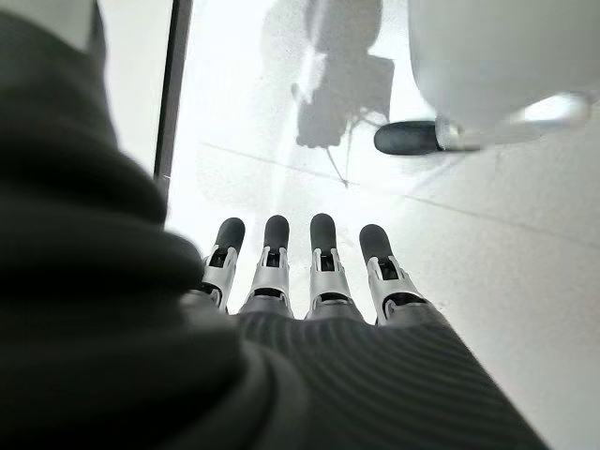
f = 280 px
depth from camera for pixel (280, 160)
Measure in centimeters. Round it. 54 cm
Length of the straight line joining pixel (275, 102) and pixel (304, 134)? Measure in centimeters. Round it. 8 cm
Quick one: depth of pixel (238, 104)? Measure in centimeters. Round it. 54 cm
